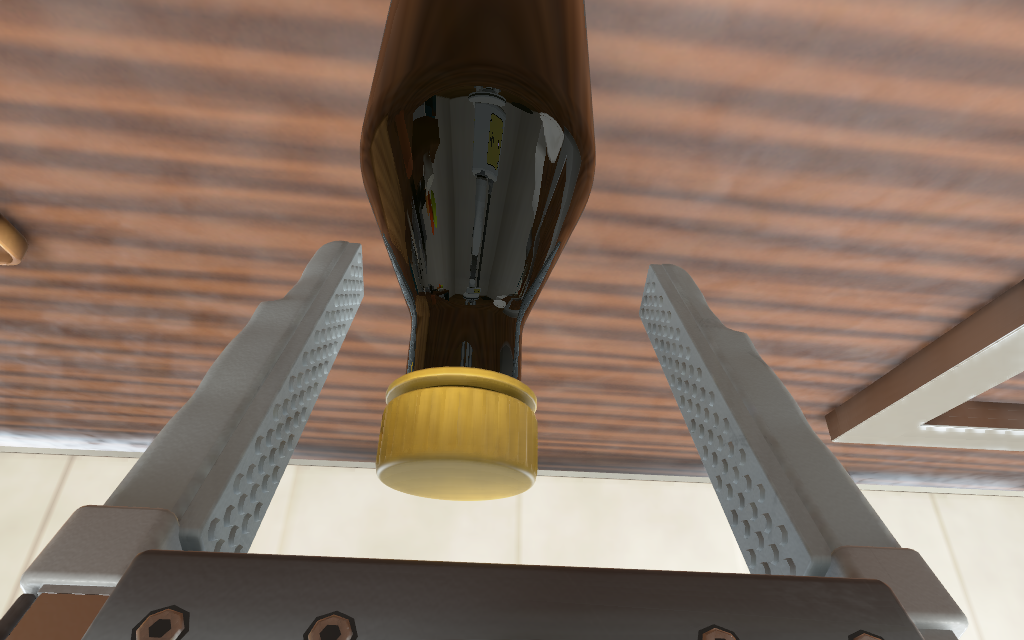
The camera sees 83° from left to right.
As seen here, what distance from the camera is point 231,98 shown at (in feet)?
0.976

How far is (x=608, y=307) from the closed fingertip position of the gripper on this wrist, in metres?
0.303

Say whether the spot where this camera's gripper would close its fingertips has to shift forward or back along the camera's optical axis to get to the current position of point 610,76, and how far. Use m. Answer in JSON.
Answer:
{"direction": "forward", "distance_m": 0.114}

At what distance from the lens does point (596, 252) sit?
15.76 inches

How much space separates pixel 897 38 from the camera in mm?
262

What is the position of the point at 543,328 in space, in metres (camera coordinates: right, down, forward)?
(0.027, 0.007, 0.491)

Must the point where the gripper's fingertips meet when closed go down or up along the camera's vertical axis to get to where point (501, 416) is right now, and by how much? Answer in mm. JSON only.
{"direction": "down", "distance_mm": 28}

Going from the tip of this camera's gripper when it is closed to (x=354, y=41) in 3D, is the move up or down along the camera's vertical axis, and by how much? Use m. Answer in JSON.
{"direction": "up", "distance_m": 0.117}

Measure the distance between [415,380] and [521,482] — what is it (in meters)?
0.025

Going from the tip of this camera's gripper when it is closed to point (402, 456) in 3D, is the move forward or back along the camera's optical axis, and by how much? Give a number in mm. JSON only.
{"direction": "back", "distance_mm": 77}

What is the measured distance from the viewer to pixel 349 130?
314mm

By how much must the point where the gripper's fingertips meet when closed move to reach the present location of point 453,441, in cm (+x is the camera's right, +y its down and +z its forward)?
(-0.7, 3.1, -7.8)

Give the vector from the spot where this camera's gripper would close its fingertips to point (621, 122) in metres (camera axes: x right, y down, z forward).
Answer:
(0.060, -0.092, 0.137)

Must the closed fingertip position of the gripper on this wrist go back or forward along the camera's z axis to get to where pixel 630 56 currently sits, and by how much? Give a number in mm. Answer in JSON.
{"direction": "forward", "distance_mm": 104}

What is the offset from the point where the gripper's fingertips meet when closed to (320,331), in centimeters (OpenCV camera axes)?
(-3.9, 1.4, -4.5)

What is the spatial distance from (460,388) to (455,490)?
2.2 centimetres

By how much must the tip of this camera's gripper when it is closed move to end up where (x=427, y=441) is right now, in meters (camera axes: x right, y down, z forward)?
(-0.011, 0.031, -0.078)

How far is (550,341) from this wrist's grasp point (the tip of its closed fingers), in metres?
0.346

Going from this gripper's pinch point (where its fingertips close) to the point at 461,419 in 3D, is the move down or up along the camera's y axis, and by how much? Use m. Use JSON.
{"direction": "down", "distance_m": 0.028}

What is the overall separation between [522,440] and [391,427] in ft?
0.072
